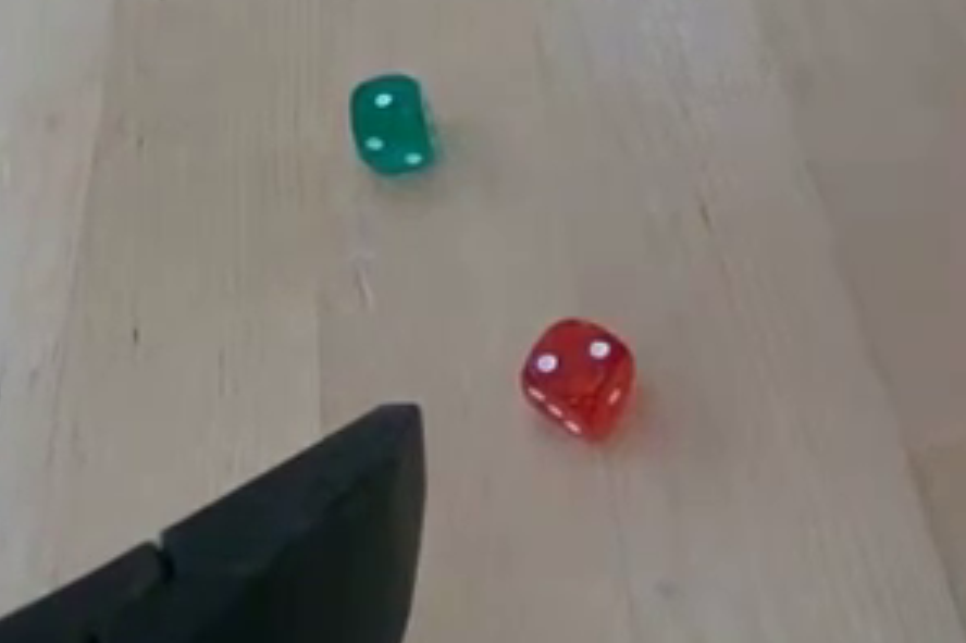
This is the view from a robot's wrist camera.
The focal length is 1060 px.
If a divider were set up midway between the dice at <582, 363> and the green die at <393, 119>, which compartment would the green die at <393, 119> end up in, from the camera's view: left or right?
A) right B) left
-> B
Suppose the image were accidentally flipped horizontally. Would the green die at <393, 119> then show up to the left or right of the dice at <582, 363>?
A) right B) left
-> A
